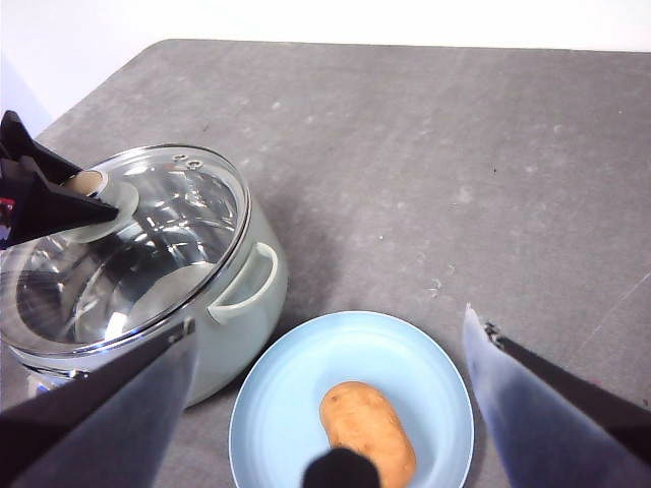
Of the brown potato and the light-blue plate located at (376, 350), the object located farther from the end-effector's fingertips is the light-blue plate.
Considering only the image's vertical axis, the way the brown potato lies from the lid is down.
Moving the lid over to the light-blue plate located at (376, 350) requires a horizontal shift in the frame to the right.
